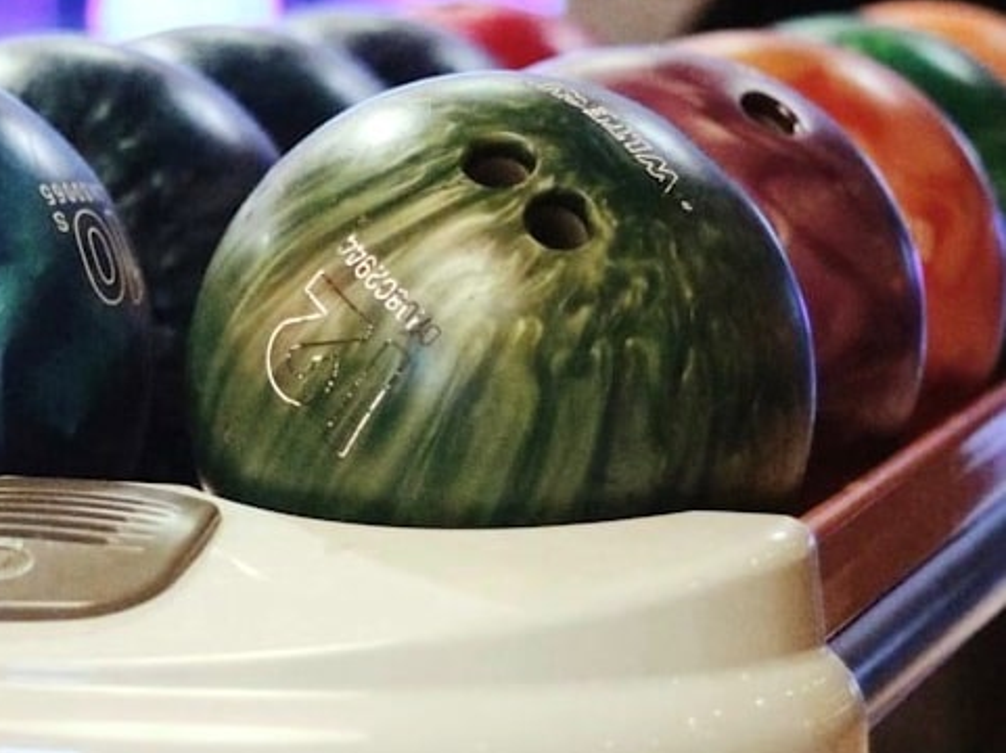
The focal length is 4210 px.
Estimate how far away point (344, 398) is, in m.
1.475
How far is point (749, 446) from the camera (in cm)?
150.6
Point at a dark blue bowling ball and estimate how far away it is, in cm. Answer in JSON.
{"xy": [147, 180], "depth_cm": 170.4}
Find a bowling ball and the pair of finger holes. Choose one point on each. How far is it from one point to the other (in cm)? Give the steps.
Bowling ball: at (498, 321), depth ≈ 146.6 cm
Pair of finger holes: at (540, 210), depth ≈ 150.8 cm
Offset across the image ≈ 4.3 cm
Depth offset = 150.8 - 146.6 = 4.2 cm
Straight-line distance = √(offset across the image² + depth offset²) = √(4.3² + 4.2²) = 6.0 cm
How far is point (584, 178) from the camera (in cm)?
151.3
